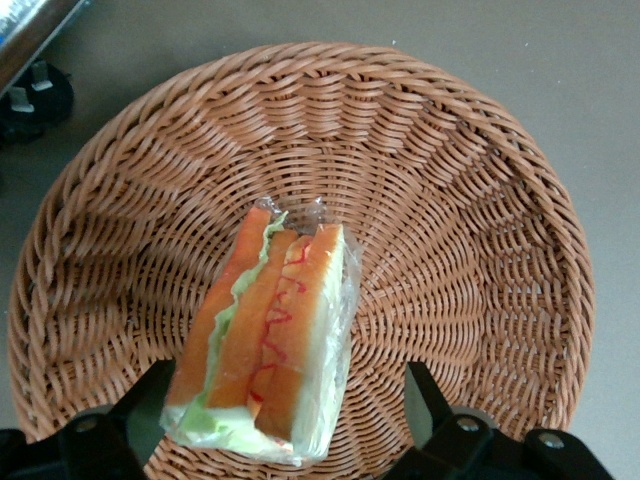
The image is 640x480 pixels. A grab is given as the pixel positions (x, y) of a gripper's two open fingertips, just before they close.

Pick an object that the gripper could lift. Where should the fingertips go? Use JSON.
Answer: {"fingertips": [[167, 367], [348, 375]]}

